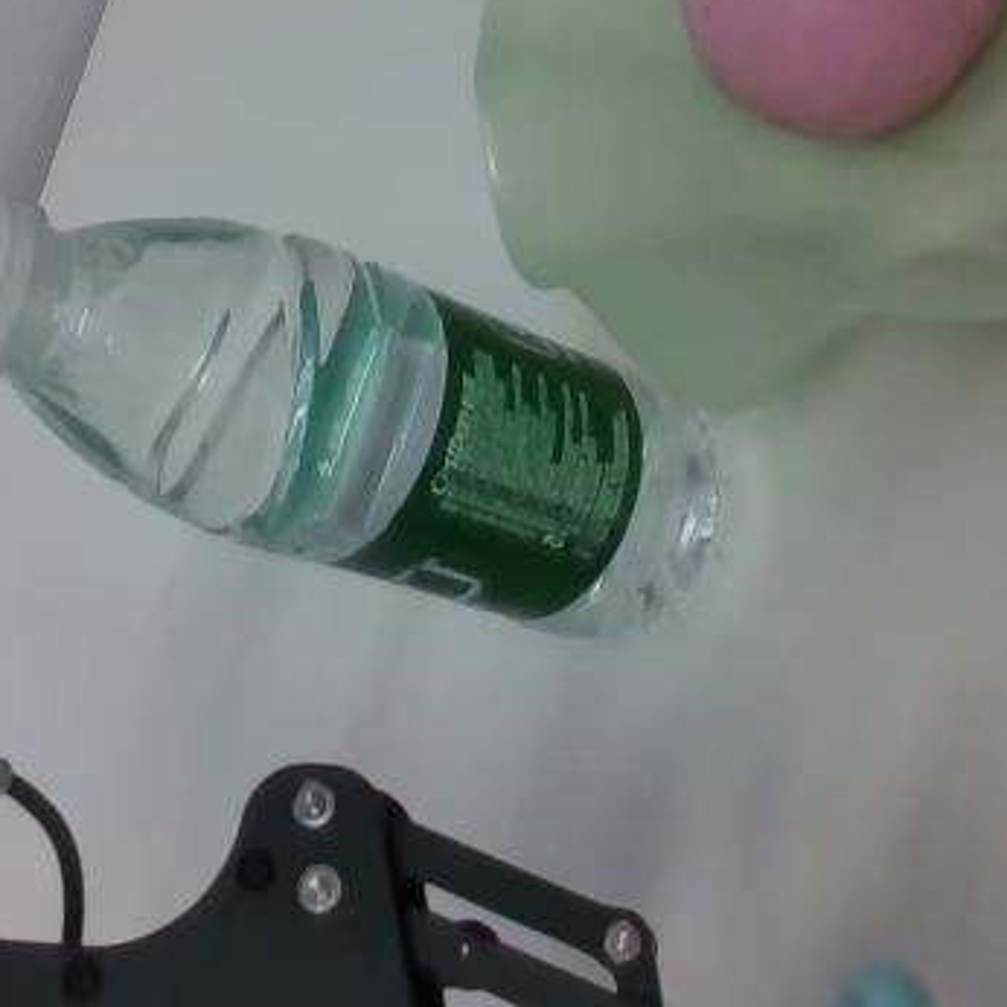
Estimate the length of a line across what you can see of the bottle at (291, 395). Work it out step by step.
Actual span: about 5.7 cm
Edge pixels: (243, 540), (339, 252)
Span in the image = sqrt((339 - 243)^2 + (540 - 252)^2) = 304 px
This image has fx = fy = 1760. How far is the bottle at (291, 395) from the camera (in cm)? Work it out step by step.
Distance from the camera = focal length * actual span / span in the image = 1760 * 5.7 / 304 = 33.0 cm
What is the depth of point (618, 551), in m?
0.36
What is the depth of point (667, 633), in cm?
38.1
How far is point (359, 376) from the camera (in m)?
0.32
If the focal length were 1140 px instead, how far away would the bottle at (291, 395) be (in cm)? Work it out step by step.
Distance from the camera = focal length * actual span / span in the image = 1140 * 5.7 / 304 = 21.4 cm
